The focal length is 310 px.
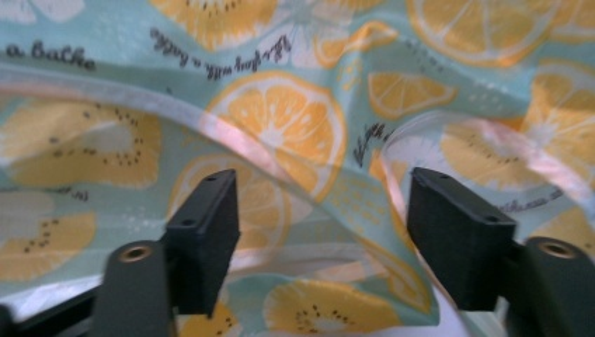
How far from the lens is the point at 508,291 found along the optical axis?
0.067m

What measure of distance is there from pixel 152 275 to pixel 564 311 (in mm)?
71

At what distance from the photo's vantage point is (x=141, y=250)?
0.208 feet

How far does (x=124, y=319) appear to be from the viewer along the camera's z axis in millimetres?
46

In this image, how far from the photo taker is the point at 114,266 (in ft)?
0.193

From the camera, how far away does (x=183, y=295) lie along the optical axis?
6.6cm

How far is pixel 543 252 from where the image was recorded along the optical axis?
0.063 m

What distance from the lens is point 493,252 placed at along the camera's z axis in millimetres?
68

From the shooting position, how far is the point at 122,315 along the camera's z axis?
1.87 inches

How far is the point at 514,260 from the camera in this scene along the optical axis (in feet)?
0.220

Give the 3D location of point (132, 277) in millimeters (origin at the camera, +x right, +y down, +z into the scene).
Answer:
(-30, 20, 56)

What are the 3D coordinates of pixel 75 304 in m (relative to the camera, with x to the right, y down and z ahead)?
(-0.041, 0.025, 0.056)

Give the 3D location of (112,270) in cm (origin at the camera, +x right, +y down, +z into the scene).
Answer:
(-3.5, 1.9, 5.8)
